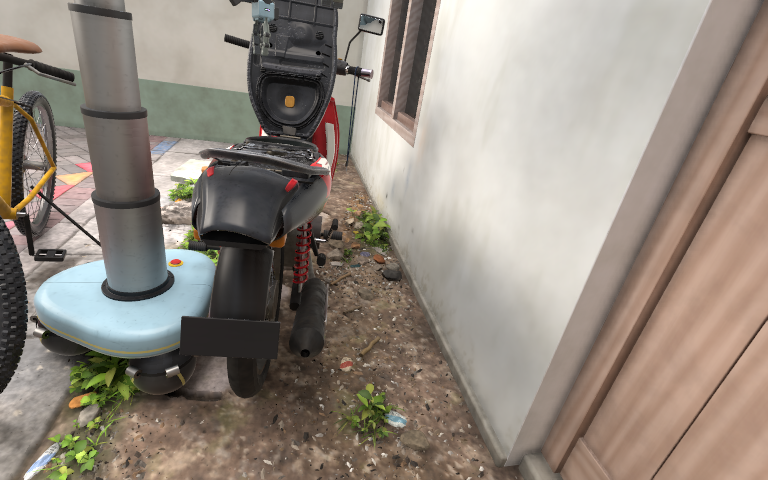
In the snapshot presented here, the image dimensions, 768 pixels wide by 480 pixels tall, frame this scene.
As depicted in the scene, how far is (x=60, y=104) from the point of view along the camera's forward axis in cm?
342.6

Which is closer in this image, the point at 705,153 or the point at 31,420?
the point at 705,153

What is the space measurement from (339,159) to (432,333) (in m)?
2.690

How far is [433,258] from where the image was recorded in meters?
1.731

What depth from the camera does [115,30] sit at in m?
0.890

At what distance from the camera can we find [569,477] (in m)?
1.034

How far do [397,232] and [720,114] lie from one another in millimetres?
1695

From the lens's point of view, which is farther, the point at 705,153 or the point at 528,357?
the point at 528,357

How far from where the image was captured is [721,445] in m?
0.695

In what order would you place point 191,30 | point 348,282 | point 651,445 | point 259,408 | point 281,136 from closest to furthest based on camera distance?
1. point 651,445
2. point 259,408
3. point 281,136
4. point 348,282
5. point 191,30

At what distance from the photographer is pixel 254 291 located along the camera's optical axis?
857 millimetres

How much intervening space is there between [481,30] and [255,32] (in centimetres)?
78.4

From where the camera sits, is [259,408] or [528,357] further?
[259,408]

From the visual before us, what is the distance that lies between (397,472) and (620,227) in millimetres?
853

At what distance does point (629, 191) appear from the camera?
76.8cm

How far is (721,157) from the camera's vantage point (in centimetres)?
69.3

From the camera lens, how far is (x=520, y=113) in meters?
1.128

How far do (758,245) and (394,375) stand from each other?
3.490 feet

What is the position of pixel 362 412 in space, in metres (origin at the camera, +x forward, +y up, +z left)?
(1.186, -0.530, 0.066)

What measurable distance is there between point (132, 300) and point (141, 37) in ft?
10.542

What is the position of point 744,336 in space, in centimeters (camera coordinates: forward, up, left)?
(66.8, -16.7, -62.4)

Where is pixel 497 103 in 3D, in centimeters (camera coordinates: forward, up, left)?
(125.6, 44.4, -36.9)

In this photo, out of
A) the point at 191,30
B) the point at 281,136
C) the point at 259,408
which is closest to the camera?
the point at 259,408
